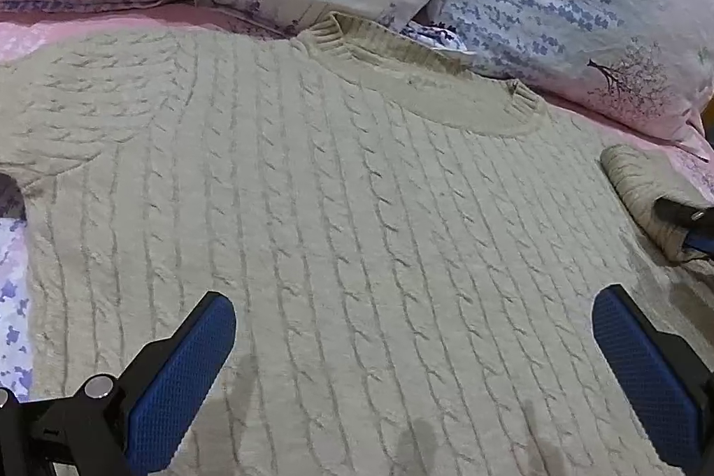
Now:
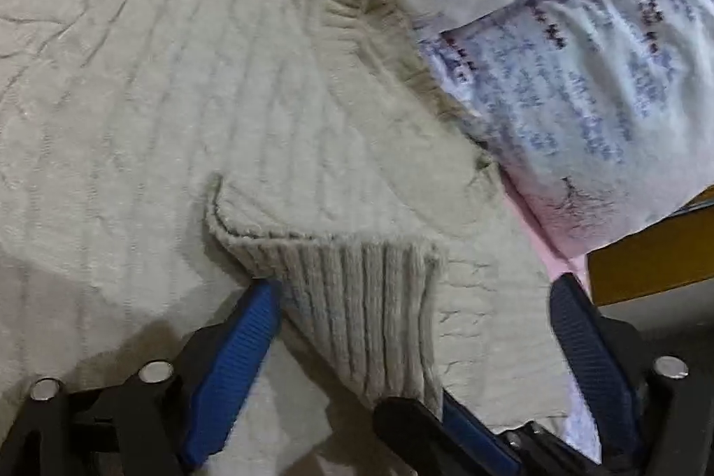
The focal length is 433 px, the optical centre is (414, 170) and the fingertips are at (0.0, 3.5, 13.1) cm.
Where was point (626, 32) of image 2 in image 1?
out of view
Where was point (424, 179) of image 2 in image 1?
[458, 109]
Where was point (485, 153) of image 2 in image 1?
[510, 81]
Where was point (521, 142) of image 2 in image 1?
[528, 56]
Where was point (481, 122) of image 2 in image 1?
[486, 59]
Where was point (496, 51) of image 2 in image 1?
[460, 7]
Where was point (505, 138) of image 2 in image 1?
[514, 60]
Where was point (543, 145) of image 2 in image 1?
[546, 47]
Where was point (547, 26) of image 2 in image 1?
out of view
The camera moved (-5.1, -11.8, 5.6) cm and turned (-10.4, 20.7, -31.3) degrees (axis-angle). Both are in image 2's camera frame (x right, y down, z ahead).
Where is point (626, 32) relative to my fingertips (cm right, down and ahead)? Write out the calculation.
Match in image 1: out of view, so can't triangulate
Depth by eye ≈ 28.4 cm
Right of the camera ≈ 15.9 cm
Down from the camera ≈ -10.3 cm
From the fingertips = (right, down, depth) - fingertips = (15.9, -10.3, 28.4) - (0.0, 3.5, 13.1) = (15.9, -13.8, 15.3) cm
If I closed now, would that point be between the fingertips? no
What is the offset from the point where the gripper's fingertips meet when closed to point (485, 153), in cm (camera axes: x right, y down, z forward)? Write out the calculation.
Match in image 1: (510, 81)
Lens distortion: small
Corrected for the turn = (510, 81) rotated by (10.4, -20.7, 31.3) degrees = (414, 26)
Disparity in y = 26 - 153 = -127 px
Pixels from centre = 26 - 170 = -144 px
Depth = (focal length * move down - pixels from centre * move ahead) / disparity = (433 * (-11.8) - (-144) * 5.6) / (-127) = (-5109.4 - (-806.4)) / (-127) = -4303 / (-127) = 33.9 cm
Right of the camera = (x - centre x) * depth / focal length = (485 - 414) * 33.9 / 433 = 5.6 cm
Down from the camera = (y - centre y) * depth / focal length = (153 - 170) * 33.9 / 433 = -1.3 cm
From the fingertips = (right, down, depth) - fingertips = (5.6, -1.3, 33.9) - (0.0, 3.5, 13.1) = (5.6, -4.8, 20.8) cm
If I closed now, would that point be between the fingertips? no
